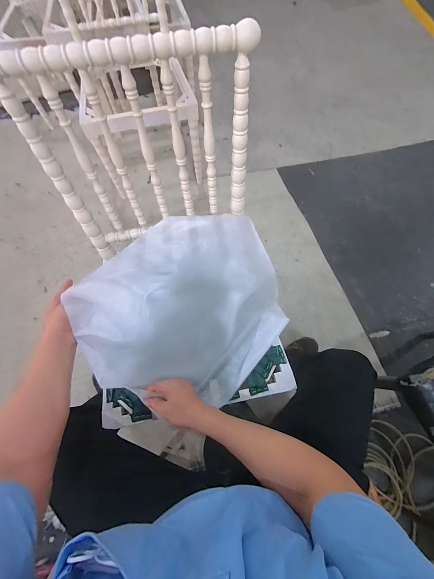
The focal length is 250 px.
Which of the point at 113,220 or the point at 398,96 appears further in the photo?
the point at 398,96

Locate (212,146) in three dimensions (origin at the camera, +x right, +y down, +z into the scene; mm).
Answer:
(-10, -288, 497)

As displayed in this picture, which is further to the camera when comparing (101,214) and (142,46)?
(101,214)

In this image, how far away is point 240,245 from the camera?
2.016 ft

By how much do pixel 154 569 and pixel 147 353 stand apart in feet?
1.210

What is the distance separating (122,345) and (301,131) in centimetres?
176.7

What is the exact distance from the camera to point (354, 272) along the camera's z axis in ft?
4.180

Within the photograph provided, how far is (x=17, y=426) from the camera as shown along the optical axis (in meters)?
0.367

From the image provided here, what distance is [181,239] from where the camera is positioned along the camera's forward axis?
0.604 metres

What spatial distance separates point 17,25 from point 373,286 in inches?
93.73

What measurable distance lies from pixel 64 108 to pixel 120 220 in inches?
9.72

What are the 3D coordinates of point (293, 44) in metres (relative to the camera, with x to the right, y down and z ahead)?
(0.614, -1.975, 1.984)

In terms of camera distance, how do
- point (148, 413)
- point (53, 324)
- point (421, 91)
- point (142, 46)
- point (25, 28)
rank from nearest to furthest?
point (142, 46)
point (53, 324)
point (148, 413)
point (25, 28)
point (421, 91)

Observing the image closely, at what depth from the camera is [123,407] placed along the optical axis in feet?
1.943

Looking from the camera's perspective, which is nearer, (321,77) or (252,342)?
(252,342)

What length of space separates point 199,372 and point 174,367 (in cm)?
6.1

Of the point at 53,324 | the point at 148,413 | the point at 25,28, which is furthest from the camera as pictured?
the point at 25,28

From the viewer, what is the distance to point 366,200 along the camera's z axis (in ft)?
4.686

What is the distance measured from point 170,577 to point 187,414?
25.4cm

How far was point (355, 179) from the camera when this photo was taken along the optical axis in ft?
4.729

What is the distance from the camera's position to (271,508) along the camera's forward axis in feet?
1.136

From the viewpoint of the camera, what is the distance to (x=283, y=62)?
1965 millimetres

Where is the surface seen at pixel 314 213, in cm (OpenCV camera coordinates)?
(54.9, -42.7, 138.1)
